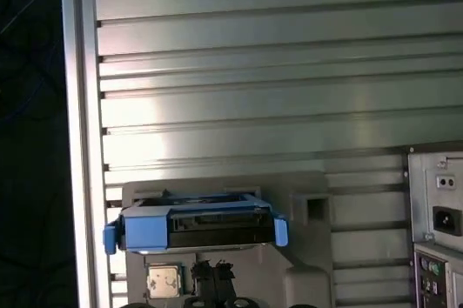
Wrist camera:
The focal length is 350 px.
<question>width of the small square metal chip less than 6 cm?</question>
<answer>Yes</answer>
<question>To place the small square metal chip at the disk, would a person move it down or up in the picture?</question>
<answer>up</answer>
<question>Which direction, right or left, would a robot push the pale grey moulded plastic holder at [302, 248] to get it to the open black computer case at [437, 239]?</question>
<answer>right</answer>
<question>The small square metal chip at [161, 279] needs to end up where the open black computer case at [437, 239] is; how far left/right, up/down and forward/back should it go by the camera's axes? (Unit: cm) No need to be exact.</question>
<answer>27 to the right, 4 up, 1 back</answer>
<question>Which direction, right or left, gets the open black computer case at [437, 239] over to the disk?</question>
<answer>left</answer>
